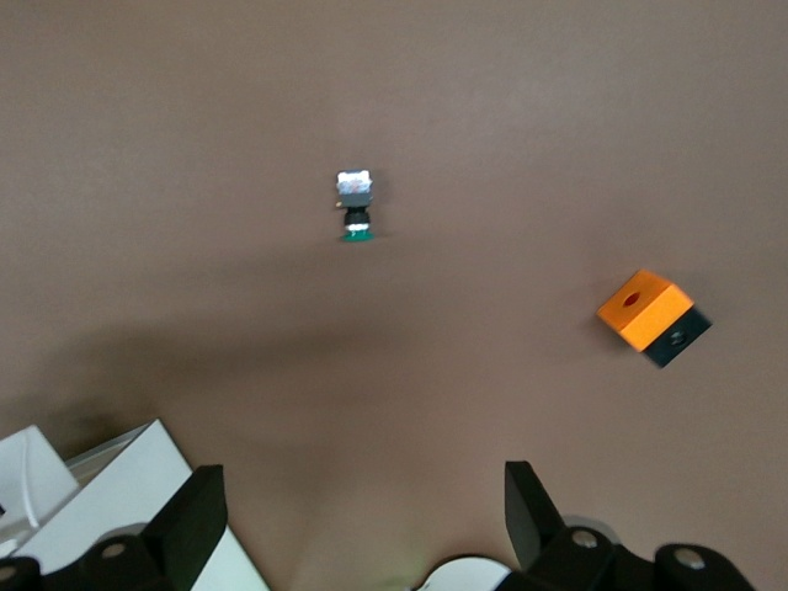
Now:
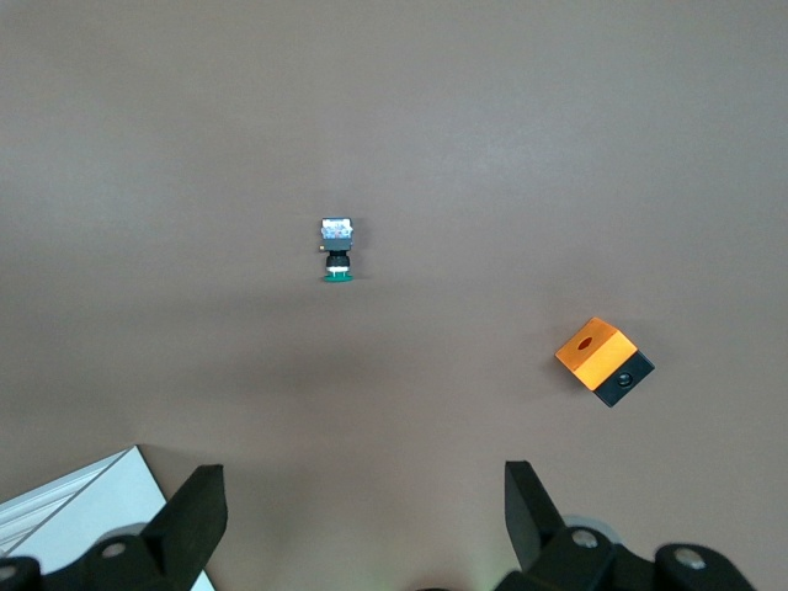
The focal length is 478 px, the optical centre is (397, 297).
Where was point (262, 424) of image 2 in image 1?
[285, 394]
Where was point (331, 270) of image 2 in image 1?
[350, 228]
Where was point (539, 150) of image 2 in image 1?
[580, 82]
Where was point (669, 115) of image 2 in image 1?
[737, 28]
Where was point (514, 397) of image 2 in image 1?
[552, 359]
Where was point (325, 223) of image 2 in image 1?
[341, 177]
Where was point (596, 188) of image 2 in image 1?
[646, 123]
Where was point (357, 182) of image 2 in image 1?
[374, 129]
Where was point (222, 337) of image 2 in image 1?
[238, 305]
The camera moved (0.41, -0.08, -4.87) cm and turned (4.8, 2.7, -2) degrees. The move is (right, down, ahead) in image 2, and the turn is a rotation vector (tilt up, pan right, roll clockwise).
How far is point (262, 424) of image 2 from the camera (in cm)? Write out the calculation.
Match in image 1: (285, 394)
Lens distortion: small
With the camera's turn undone = (285, 394) rotated by (-4.8, -2.7, 2) degrees = (254, 433)
Parallax in y = 433 - 424 = 9 px, too small to triangulate
Depth by eye ≈ 66.1 cm
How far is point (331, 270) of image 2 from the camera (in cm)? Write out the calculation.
Match in image 1: (350, 228)
Lens distortion: small
With the camera's turn undone = (350, 228) rotated by (-4.8, -2.7, 2) degrees = (329, 266)
Parallax in y = 266 - 270 = -4 px, too small to triangulate
Depth by eye ≈ 59.6 cm
